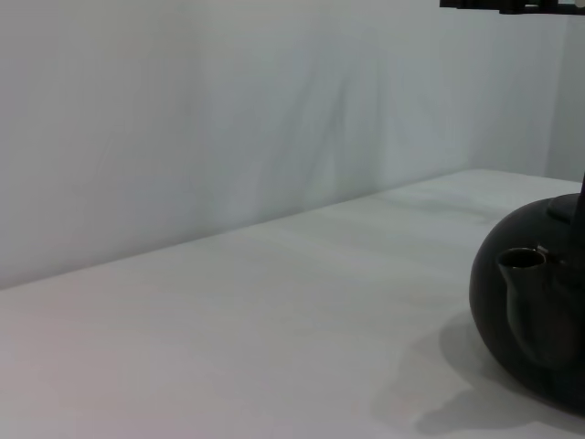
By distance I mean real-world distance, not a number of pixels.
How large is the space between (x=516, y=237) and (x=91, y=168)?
30.3cm

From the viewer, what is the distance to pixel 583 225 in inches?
9.40

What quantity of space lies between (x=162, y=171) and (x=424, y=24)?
379mm

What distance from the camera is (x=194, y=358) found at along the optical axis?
32.2 cm

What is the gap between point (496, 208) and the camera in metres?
0.611

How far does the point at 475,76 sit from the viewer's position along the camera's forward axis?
0.765 metres

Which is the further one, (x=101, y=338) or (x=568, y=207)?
(x=101, y=338)

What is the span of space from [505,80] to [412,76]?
0.228 m

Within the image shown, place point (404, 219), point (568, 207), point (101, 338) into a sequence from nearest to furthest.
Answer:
point (568, 207) < point (101, 338) < point (404, 219)

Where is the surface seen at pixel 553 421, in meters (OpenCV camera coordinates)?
(0.127, 0.095, 0.268)

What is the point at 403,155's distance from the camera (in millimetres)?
698

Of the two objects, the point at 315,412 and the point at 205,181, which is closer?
the point at 315,412

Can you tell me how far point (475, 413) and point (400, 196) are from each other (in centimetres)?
40.9

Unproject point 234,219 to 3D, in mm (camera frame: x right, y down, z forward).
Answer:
(-50, -2, 535)

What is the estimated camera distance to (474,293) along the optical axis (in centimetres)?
29.4

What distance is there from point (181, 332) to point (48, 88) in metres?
0.191

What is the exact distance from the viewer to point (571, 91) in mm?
922

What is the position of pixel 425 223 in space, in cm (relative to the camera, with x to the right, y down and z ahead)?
(14.0, 0.2, 56.1)

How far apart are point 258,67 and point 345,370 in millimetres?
305

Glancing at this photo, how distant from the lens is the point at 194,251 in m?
0.482

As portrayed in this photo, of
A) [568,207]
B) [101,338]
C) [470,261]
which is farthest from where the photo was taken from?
[470,261]

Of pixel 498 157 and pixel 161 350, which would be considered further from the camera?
pixel 498 157

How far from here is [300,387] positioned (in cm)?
29.4
